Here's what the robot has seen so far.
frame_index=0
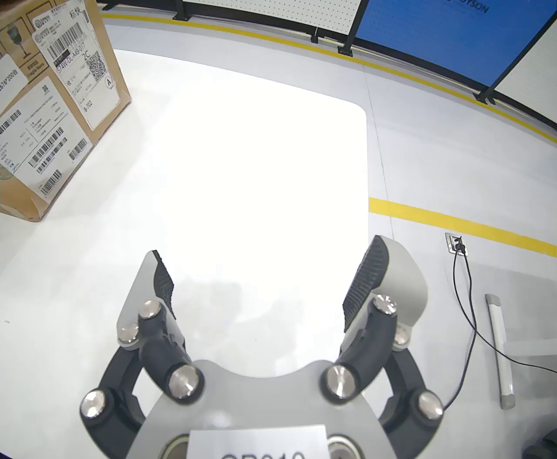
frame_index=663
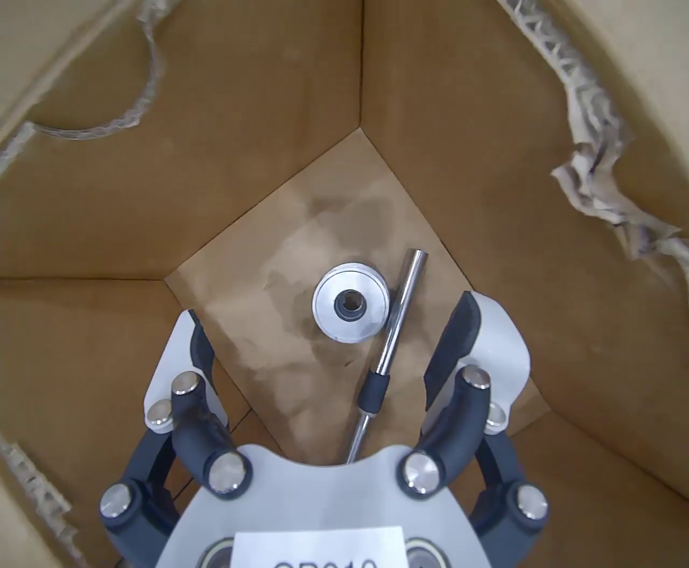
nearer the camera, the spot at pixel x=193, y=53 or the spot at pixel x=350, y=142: spot at pixel x=193, y=53
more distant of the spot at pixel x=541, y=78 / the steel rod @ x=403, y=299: steel rod @ x=403, y=299
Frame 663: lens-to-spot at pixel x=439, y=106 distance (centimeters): 12
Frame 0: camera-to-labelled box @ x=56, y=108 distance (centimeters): 21
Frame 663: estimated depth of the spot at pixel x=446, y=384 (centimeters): 8
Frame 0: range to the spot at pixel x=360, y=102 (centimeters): 146
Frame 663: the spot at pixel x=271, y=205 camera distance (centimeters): 22
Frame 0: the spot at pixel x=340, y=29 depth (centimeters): 165
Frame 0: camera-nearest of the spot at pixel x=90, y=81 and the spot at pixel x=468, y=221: spot at pixel x=90, y=81
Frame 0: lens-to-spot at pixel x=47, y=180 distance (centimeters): 23
